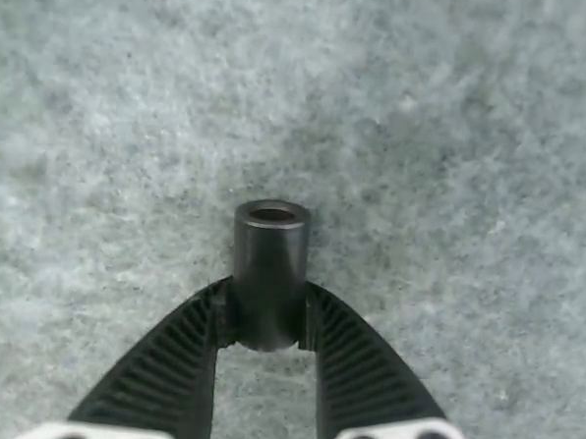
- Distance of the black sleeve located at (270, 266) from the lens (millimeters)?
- 107 mm
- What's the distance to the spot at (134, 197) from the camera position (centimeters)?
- 12.2 cm
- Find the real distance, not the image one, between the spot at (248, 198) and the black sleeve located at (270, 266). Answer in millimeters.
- 23 mm
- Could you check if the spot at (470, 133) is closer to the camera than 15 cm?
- yes
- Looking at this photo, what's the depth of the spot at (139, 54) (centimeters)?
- 11.3 cm
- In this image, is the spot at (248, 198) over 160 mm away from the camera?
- no
